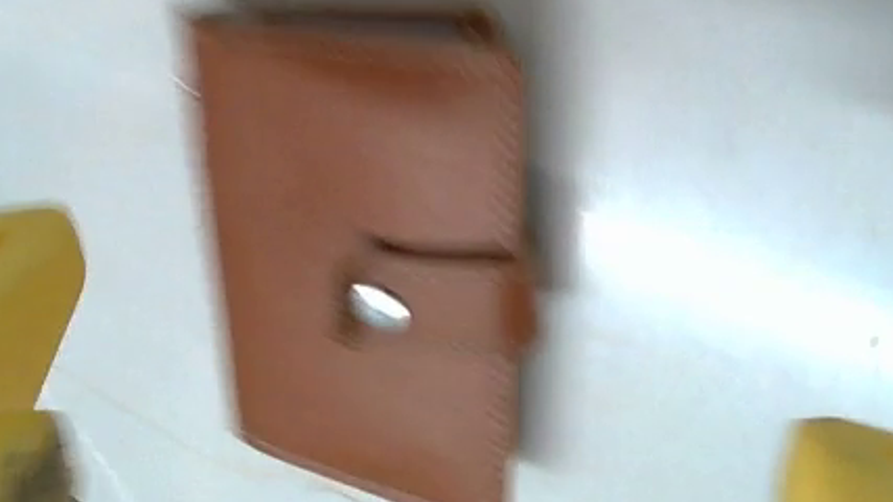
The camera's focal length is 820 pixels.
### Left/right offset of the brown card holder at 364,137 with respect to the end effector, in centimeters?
left: 1.1

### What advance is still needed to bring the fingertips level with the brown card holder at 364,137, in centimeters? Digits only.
7.0

